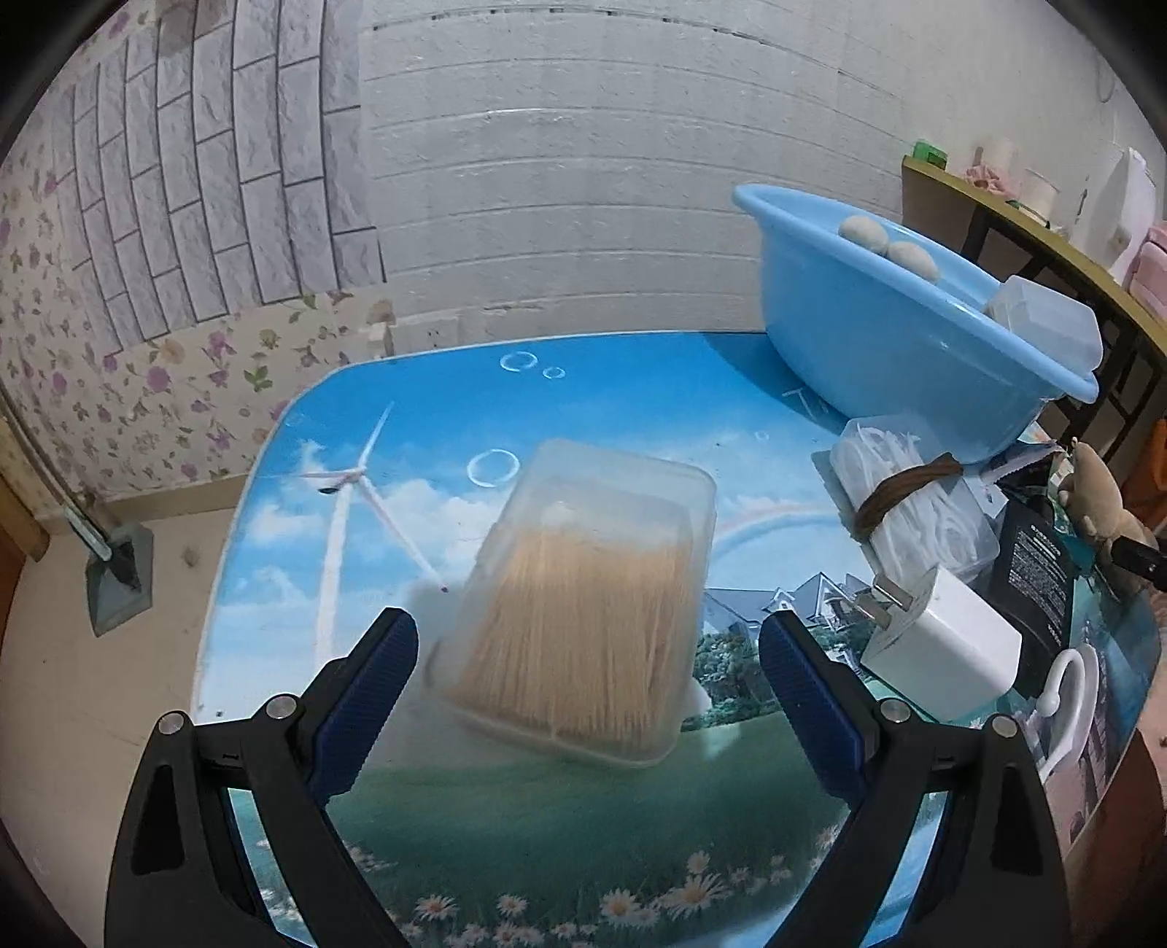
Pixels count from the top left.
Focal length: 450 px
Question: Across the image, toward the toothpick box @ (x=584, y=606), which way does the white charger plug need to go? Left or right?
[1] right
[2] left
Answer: 2

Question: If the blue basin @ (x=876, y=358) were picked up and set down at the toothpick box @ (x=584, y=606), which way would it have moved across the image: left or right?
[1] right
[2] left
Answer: 2

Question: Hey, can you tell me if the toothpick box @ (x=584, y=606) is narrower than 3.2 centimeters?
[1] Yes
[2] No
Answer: 2

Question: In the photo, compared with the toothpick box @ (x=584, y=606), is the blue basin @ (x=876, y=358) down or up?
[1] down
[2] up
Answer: 2

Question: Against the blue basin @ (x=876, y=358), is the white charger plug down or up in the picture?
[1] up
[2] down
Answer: 2

